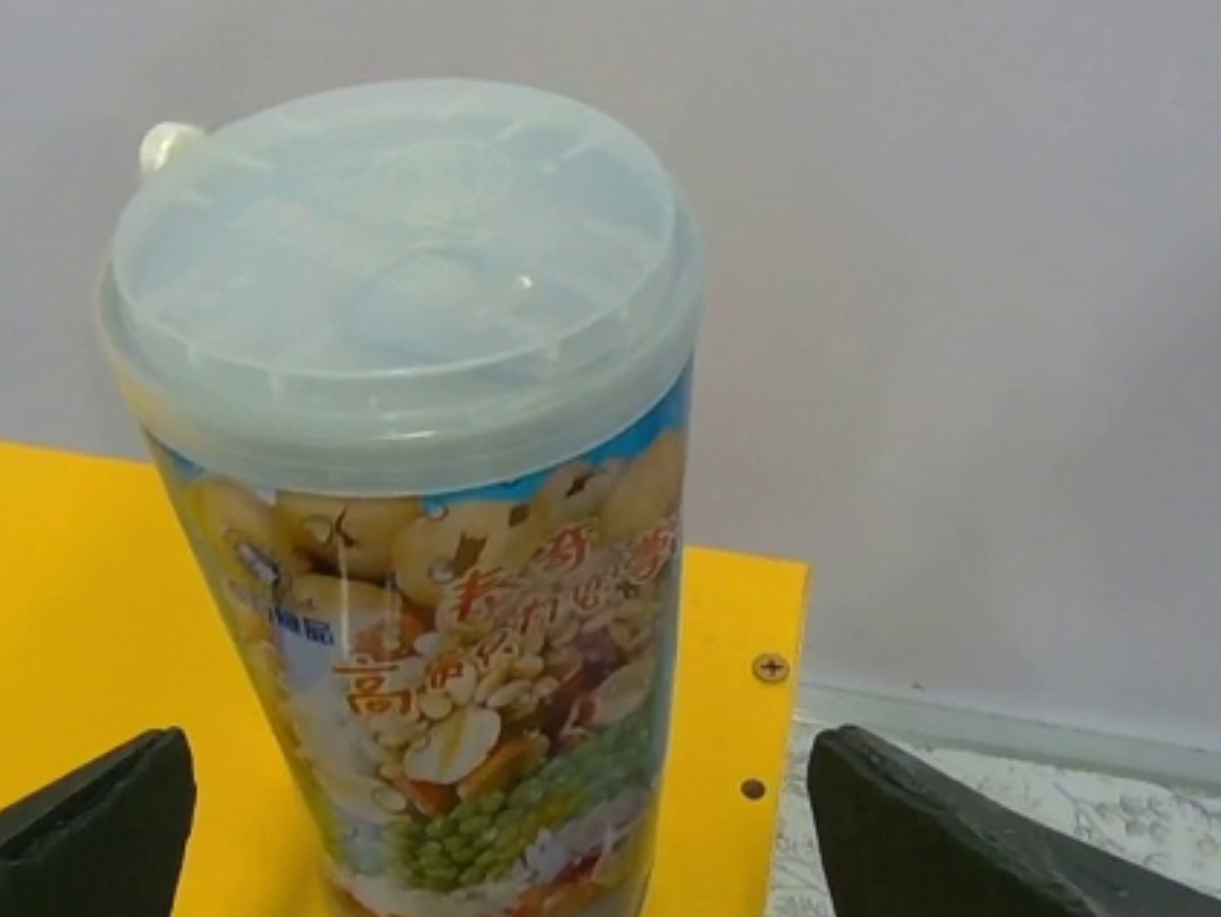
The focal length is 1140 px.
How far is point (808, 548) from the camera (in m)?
0.612
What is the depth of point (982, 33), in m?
0.403
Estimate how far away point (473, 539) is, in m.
0.116
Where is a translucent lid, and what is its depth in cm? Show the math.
Position in the image: (412, 284)
Edge pixels: (102, 287), (698, 287)
Apparent span = 698 − 102 = 596 px
Physical span ≈ 6.3 cm
Distance from the camera = focal length × physical span ÷ apparent span = 1140 × 6.3 ÷ 596 = 12.1 cm
